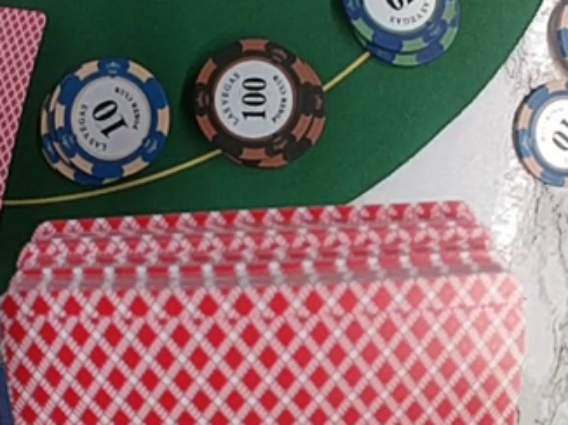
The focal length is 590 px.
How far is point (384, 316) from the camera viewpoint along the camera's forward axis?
0.064 meters

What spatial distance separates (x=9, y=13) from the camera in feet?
0.614

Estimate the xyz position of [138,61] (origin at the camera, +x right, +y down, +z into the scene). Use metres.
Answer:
(-0.051, -0.053, 0.197)

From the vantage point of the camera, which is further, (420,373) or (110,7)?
(110,7)

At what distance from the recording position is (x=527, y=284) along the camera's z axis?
0.695 ft

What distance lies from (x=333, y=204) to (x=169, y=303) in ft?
0.479

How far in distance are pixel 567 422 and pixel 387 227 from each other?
20.3cm

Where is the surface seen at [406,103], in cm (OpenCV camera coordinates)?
(4.3, -3.8, 20.0)

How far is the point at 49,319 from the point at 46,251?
0.011 m

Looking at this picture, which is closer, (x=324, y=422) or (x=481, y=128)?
(x=324, y=422)

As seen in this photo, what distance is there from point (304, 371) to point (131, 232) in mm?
28

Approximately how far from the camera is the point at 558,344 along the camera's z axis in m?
0.216

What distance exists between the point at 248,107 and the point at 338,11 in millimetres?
47

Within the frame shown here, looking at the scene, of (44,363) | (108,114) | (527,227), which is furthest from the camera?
(527,227)

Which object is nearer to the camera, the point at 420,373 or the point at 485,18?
the point at 420,373

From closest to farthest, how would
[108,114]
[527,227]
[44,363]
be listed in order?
[44,363] → [108,114] → [527,227]

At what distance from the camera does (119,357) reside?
0.062 metres

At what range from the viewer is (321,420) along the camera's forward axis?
0.214 feet

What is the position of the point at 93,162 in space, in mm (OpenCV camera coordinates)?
(-64, -16, 189)

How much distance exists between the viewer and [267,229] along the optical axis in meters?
0.074

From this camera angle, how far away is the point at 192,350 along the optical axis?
6.3 cm

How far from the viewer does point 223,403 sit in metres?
0.064

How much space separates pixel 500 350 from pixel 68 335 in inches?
1.97
